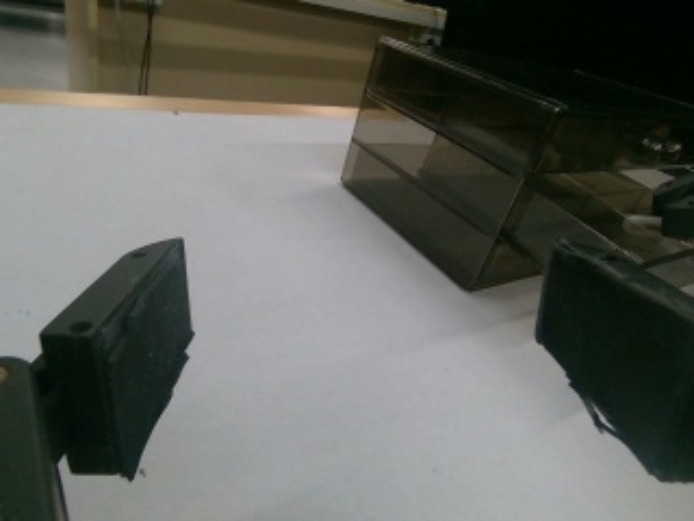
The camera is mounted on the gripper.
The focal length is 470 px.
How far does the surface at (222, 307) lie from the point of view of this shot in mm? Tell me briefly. Somewhere near 208 mm.
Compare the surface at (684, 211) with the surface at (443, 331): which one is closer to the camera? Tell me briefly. The surface at (443, 331) is closer to the camera.
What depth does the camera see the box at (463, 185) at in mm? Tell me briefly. About 267 mm from the camera.
